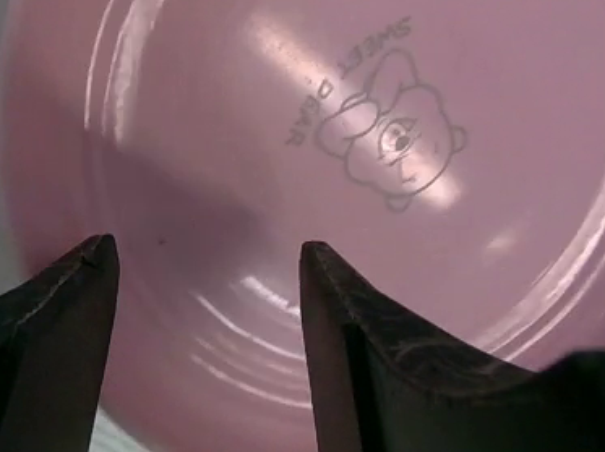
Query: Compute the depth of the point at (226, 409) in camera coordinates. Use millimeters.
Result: 187
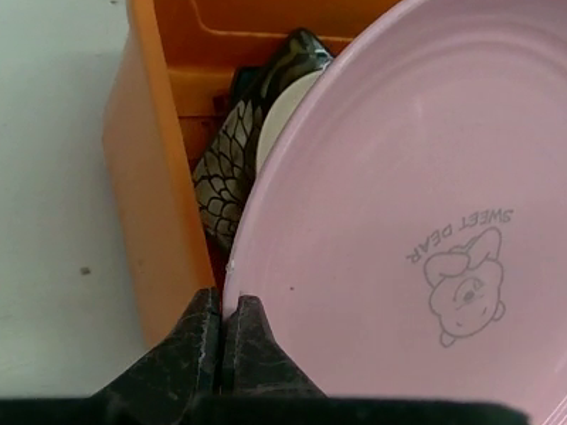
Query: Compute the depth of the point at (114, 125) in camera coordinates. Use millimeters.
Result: 316
